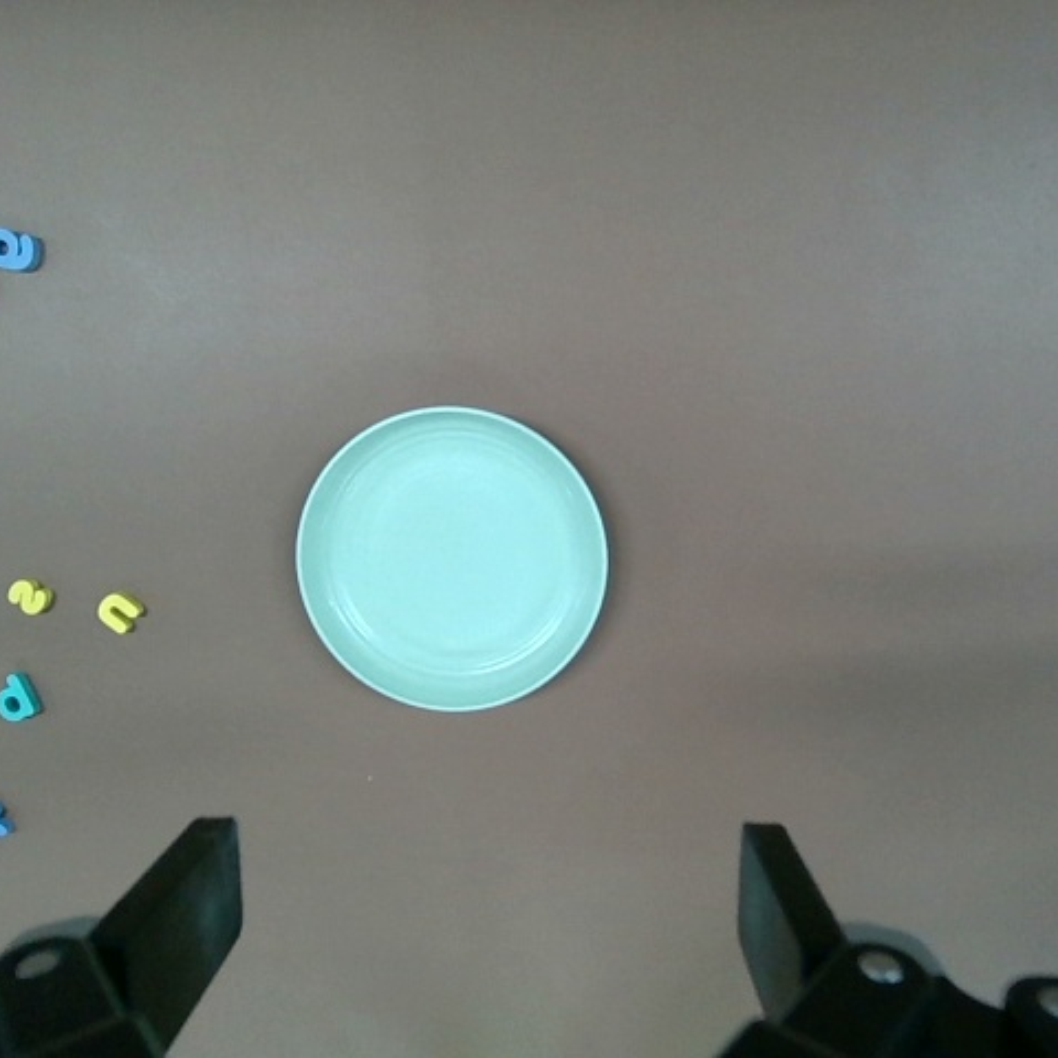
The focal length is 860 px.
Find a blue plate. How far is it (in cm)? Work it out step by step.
Pixel: (452, 541)
Edges: (296, 559), (607, 559)
Span in pixels = 607 - 296 = 311 px
Physical span ≈ 19.9 cm
Distance from the camera = focal length · physical span / span in pixels = 860 · 19.9 / 311 = 55.0 cm
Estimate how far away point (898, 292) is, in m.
0.534
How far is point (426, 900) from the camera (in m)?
0.615
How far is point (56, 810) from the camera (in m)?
0.612
